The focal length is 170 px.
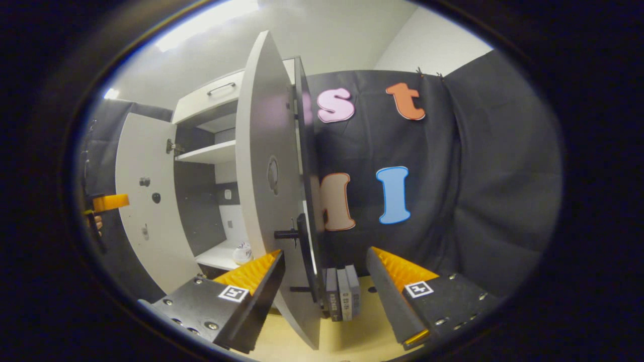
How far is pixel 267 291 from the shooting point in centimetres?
8.5

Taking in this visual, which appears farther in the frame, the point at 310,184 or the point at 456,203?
the point at 456,203

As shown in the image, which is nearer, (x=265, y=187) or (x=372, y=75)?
(x=265, y=187)

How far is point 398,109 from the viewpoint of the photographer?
2.300 feet

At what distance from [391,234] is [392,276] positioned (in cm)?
75.2

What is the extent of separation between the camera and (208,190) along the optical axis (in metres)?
0.64

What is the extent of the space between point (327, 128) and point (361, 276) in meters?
0.95

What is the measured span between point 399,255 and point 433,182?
0.48 metres

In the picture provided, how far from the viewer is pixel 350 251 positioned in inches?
30.99

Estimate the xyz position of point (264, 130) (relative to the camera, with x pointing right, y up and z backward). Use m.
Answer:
(-0.068, 0.071, -0.170)

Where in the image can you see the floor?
(352, 337)

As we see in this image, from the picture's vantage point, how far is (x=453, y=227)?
2.197 feet

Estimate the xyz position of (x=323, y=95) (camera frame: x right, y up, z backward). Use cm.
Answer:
(0.2, 56.8, -77.9)

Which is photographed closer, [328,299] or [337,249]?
[328,299]

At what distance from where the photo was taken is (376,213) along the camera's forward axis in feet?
2.47

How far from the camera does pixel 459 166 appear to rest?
64.1 centimetres

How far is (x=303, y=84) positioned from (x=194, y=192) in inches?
25.63

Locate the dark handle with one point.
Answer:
(297, 234)

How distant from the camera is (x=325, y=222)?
0.78 meters

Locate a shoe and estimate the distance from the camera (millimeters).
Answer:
(243, 253), 505 millimeters
